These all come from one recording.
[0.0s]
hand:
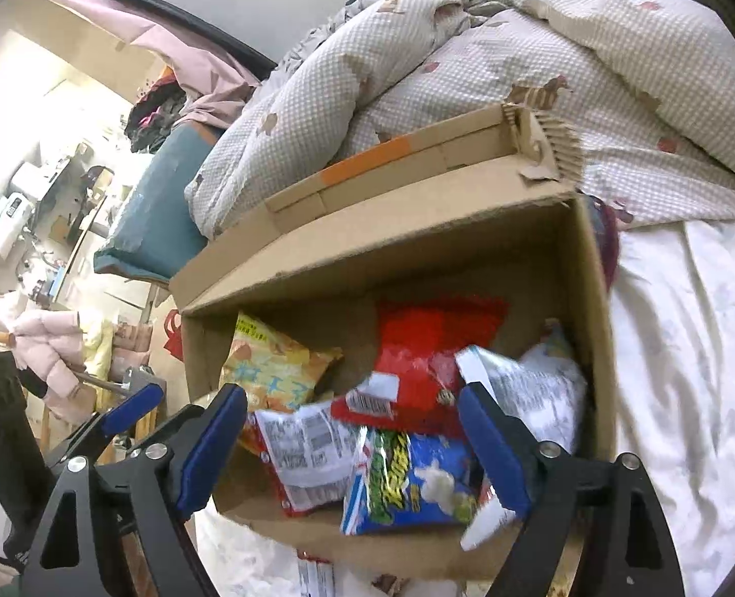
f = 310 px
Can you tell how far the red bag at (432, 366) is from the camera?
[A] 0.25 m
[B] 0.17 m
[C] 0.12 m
[B] 0.17 m

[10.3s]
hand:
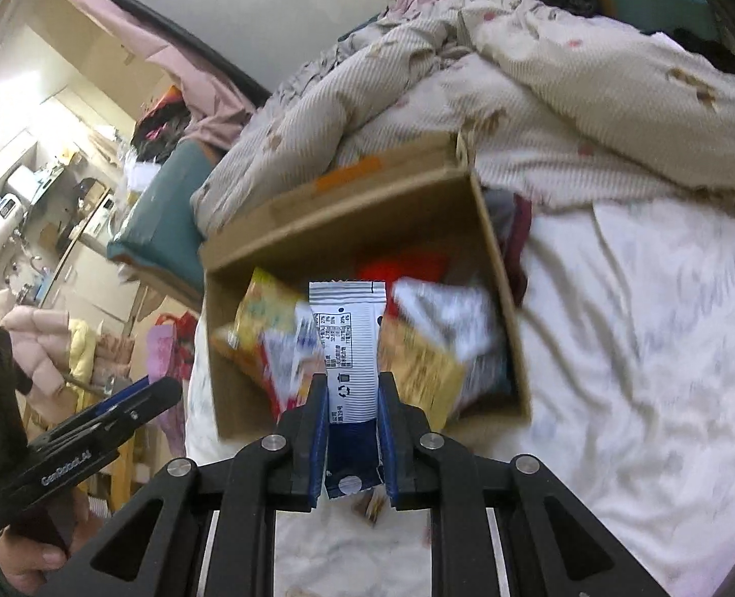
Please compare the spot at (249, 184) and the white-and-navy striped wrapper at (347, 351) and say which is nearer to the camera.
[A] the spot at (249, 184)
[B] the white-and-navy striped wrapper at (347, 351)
[B] the white-and-navy striped wrapper at (347, 351)

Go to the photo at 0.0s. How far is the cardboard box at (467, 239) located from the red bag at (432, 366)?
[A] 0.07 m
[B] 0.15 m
[A] 0.07 m

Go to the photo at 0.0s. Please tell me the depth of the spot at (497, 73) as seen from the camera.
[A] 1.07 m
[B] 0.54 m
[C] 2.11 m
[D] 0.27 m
[D] 0.27 m

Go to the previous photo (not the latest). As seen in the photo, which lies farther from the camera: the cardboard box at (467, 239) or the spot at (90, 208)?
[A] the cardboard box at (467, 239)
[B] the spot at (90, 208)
[B] the spot at (90, 208)

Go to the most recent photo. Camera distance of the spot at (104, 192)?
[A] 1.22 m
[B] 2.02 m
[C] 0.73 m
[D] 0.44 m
[B] 2.02 m

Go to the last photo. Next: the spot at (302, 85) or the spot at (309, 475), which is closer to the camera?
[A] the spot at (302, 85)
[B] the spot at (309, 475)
[B] the spot at (309, 475)

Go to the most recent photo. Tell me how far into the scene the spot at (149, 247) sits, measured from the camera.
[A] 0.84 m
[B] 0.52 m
[B] 0.52 m

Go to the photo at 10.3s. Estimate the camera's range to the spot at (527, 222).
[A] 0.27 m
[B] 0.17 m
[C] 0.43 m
[A] 0.27 m

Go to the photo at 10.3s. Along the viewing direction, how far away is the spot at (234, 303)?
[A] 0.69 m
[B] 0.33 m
[B] 0.33 m

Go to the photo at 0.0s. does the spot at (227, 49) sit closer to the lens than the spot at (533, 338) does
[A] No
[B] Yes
[A] No

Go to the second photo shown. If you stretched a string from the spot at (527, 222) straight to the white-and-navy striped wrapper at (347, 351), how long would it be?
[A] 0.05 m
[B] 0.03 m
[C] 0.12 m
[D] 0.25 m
[D] 0.25 m

